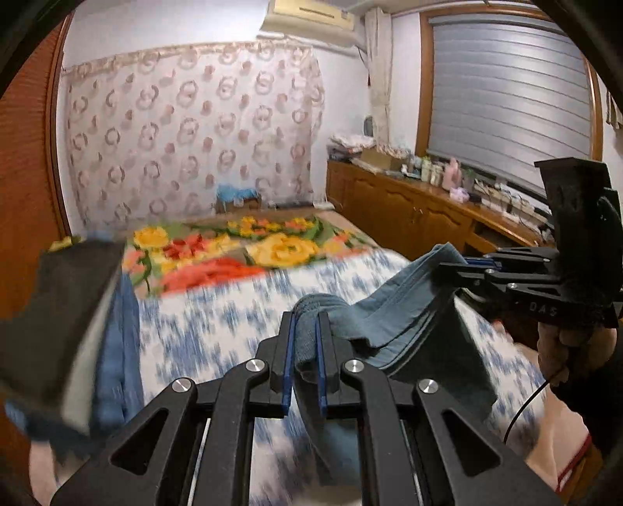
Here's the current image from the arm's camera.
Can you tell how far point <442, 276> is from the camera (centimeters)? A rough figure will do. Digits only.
17

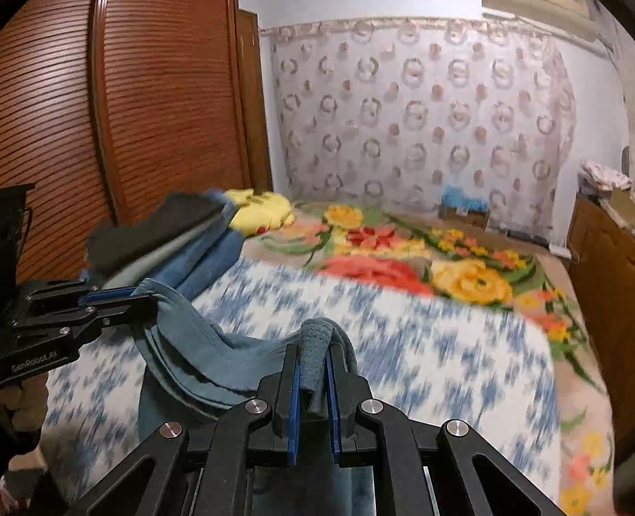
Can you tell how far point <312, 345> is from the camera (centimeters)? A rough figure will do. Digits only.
11

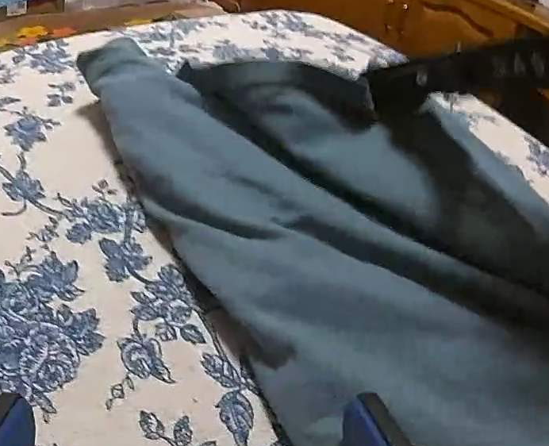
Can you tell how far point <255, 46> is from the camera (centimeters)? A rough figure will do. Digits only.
36

